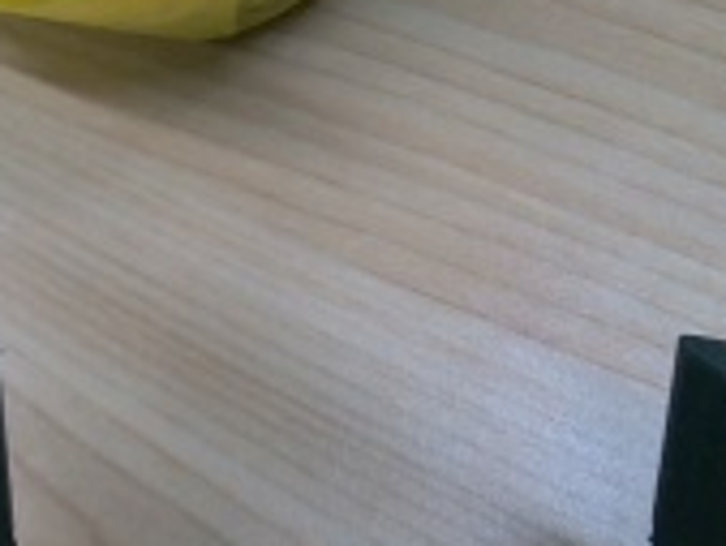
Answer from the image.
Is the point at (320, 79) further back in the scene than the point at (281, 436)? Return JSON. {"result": true}
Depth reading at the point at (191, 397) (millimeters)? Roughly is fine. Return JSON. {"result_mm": 125}
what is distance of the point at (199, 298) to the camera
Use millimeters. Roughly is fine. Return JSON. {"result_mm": 134}
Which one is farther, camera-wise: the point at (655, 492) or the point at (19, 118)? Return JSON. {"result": "point at (19, 118)"}
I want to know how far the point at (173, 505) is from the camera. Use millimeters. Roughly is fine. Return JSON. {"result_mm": 117}
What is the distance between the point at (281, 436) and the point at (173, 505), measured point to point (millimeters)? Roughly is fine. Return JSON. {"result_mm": 17}
